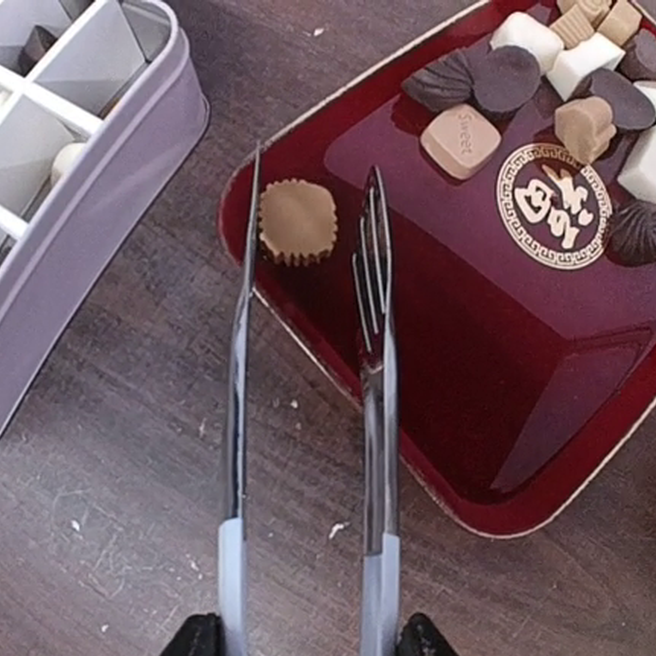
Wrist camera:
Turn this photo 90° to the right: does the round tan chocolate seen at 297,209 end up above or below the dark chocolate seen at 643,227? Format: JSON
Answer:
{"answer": "above"}
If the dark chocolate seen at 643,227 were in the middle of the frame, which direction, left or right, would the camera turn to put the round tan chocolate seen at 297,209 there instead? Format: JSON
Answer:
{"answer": "left"}
